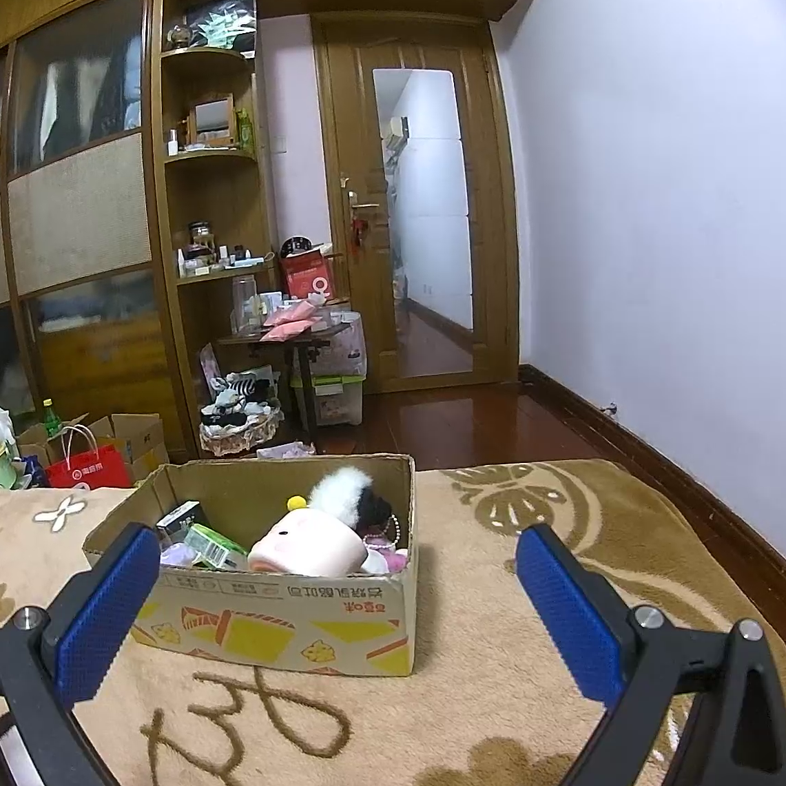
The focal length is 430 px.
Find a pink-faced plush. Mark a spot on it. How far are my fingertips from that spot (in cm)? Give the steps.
Where the fingertips would meet: at (342, 521), depth: about 12.9 cm
Pink-faced plush: at (307, 542), depth: about 25.4 cm
Forward = object depth - fingertip depth = 25.4 - 12.9 = 12.5 cm
Right of the fingertips: about -2.1 cm
Down from the fingertips: about 4.9 cm
Total distance = sqrt(forward^2 + right^2 + down^2) = sqrt(12.5^2 + (-2.1)^2 + 4.9^2) = 13.6 cm
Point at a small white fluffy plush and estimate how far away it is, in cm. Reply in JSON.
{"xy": [334, 495], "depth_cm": 33.0}
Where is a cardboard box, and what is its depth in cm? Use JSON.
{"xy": [296, 623], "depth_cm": 24.7}
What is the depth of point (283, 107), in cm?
162.7
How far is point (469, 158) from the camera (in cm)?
174.2
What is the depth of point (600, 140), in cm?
110.1
